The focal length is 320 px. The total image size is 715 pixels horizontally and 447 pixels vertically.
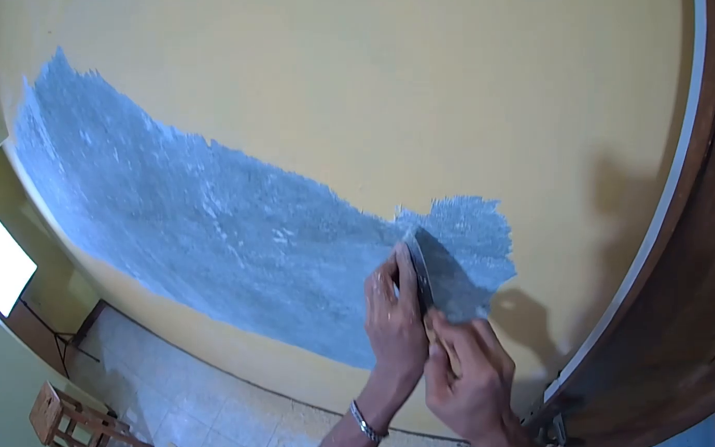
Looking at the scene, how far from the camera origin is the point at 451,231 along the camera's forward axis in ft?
1.222

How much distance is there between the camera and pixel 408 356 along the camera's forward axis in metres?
0.316

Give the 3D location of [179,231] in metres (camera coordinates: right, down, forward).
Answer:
(-0.394, 0.016, 0.627)

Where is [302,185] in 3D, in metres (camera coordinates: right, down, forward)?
(-0.071, -0.049, 0.405)

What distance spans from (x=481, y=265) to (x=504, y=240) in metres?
0.052

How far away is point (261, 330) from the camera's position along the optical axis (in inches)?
33.18

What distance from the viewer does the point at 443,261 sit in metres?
0.415

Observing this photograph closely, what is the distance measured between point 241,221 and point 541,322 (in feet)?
1.699

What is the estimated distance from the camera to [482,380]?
0.740ft

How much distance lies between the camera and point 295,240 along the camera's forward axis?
49.2 centimetres

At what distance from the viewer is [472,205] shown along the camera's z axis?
1.109 feet

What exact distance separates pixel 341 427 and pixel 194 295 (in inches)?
28.11

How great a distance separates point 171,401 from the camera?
68.01 inches

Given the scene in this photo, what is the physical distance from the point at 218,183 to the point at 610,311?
55.7cm

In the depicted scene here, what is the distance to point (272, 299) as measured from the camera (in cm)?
67.7

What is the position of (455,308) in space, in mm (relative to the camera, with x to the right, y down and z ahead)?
(153, 131, 469)
